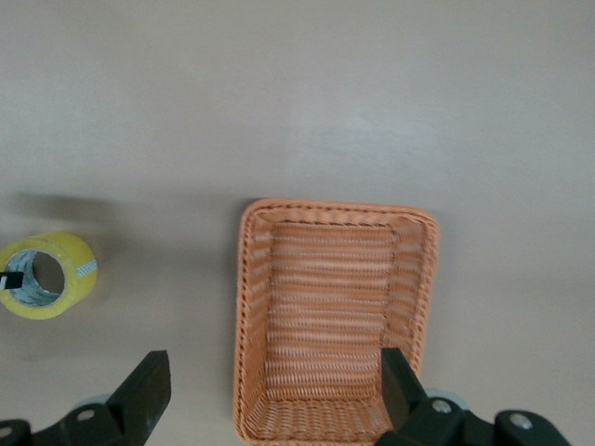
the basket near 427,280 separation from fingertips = 13.4 inches
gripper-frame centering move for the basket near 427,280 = right: 6.9 inches, then down: 1.8 inches
